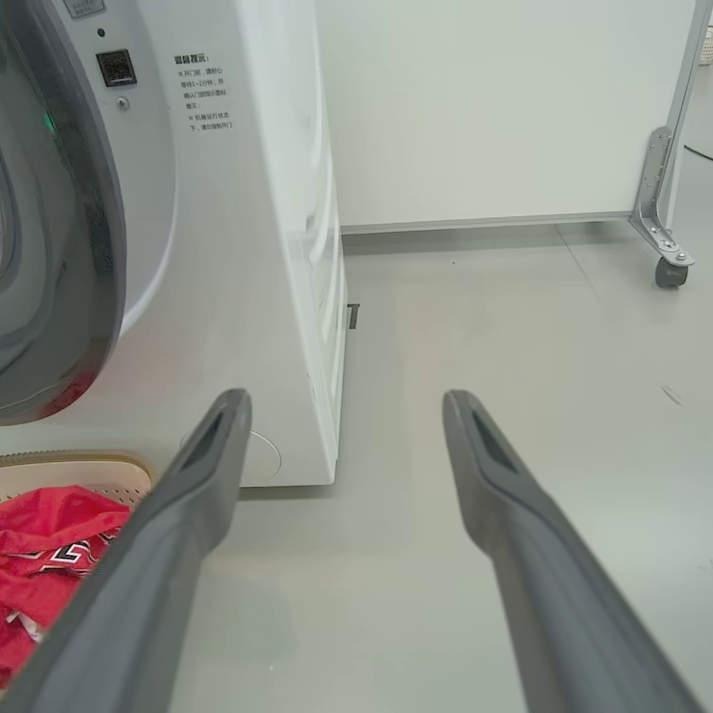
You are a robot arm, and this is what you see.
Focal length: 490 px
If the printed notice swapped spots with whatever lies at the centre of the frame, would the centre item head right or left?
left
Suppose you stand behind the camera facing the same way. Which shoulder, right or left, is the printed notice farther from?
right
